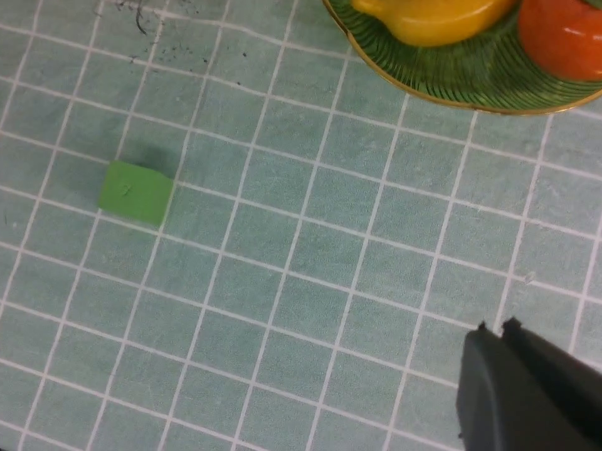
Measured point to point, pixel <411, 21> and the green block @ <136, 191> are 21 cm apart.
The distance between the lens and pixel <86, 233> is 41 cm.
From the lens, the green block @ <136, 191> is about 38 cm away.
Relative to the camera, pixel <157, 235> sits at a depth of 41 cm.
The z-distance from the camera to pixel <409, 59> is 40 cm.
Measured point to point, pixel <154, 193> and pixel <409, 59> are 20 cm apart.
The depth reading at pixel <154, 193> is 39 cm.
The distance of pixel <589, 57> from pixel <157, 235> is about 30 cm.
